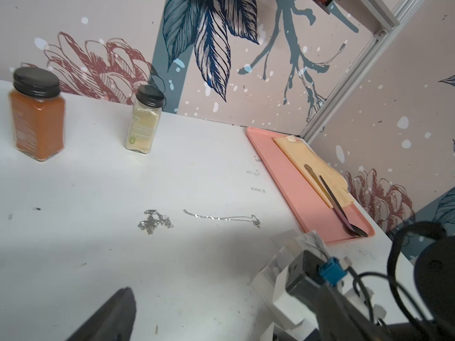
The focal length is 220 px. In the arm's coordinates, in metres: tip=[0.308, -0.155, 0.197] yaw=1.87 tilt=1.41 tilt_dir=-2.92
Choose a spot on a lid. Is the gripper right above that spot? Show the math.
Lid: pixel (36, 83)
Going straight down, the gripper lands: below the image
Error right in the image ≈ -0.205 m
Error up in the image ≈ 0.210 m
Image right, in the arm's axes = (cos(yaw), sin(yaw)) = (cos(1.87), sin(1.87)) = (-0.295, 0.956)
Image up, in the arm's axes = (-sin(yaw), cos(yaw)) = (-0.956, -0.295)
Move = error right · image right + error up · image up = -0.205 · (-0.295, 0.956) + 0.210 · (-0.956, -0.295) = (-0.140, -0.258) m
Target = tip + move = (0.308, -0.155) + (-0.140, -0.258) = (0.168, -0.413) m
Distance to move = √((-0.140)² + (-0.258)²) = 0.294 m
Lined up (within 0.02 m)? 0.294 ≥ 0.02, so no
